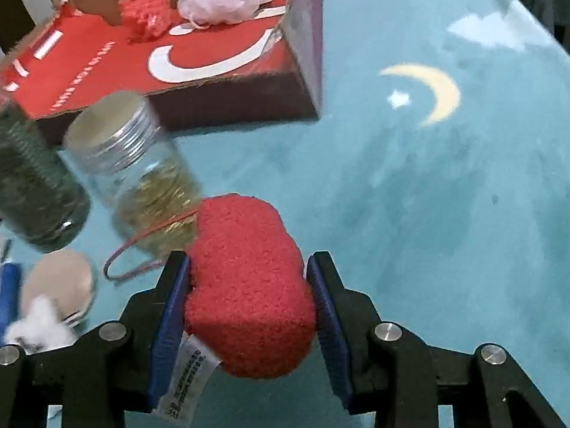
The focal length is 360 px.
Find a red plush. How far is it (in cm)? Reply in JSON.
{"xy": [248, 305], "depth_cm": 9.4}
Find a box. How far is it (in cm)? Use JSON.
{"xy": [192, 60], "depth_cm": 31.4}
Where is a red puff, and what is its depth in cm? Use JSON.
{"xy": [147, 10], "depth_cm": 35.6}
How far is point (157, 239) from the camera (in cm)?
16.9
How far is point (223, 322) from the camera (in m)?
0.093
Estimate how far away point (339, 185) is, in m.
0.179
